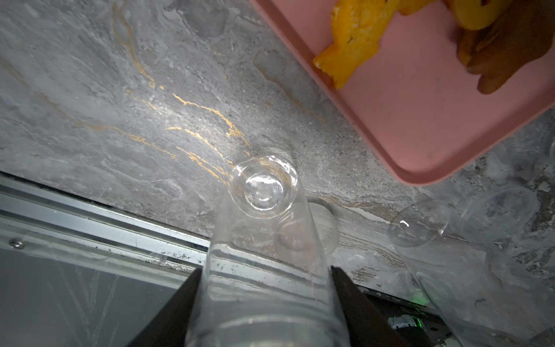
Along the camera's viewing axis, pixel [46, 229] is 191 millimetres out.
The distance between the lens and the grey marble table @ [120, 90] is 139 millimetres.
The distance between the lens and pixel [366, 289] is 257 millimetres.
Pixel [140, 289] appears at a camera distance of 236 millimetres.
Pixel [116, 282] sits 229 millimetres from the camera.
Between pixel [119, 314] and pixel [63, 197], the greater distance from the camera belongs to pixel [119, 314].
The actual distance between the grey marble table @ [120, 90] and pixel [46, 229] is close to 165 millimetres.
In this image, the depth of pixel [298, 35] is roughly 124 millimetres.
